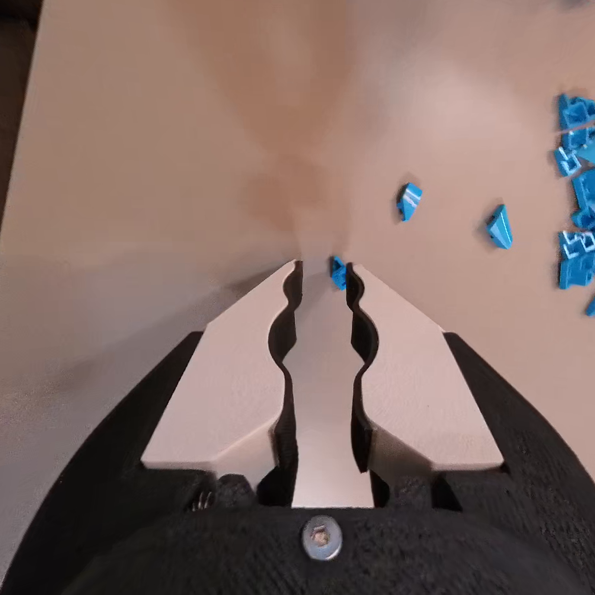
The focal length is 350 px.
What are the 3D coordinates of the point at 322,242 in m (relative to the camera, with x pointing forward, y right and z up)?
(0.155, 0.012, 0.024)

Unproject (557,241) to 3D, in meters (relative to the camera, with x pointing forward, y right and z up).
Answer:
(0.174, 0.139, 0.030)

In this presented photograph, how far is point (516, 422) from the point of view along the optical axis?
2.64 inches

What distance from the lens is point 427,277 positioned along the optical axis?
168 mm

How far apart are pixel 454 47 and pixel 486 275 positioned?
10.4cm

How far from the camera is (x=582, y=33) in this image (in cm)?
14.6

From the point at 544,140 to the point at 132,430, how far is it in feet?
0.661

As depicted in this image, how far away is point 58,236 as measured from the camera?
13.8cm

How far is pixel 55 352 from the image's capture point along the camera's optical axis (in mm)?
150

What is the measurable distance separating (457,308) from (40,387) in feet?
0.634

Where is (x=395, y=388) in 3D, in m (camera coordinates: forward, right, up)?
(0.077, 0.023, -0.021)

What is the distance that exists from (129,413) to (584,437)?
0.918 feet

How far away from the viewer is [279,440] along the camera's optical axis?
0.239 feet

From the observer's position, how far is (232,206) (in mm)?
145

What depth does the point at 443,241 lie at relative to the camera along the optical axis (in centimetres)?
16.4

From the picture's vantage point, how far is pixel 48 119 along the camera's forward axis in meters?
0.128
